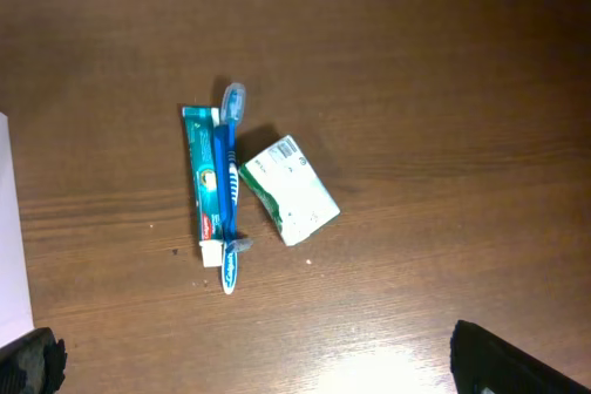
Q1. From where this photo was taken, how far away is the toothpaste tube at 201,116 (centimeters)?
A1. Around 35.3 centimeters.

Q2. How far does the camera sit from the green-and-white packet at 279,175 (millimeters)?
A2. It's roughly 333 millimeters from the lens.

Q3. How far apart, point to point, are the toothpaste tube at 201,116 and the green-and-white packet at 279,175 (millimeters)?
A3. The distance is about 92 millimeters.

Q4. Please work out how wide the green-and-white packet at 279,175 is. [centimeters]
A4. My estimate is 5.2 centimeters.

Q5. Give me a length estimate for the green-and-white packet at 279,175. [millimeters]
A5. 83 millimeters end to end.

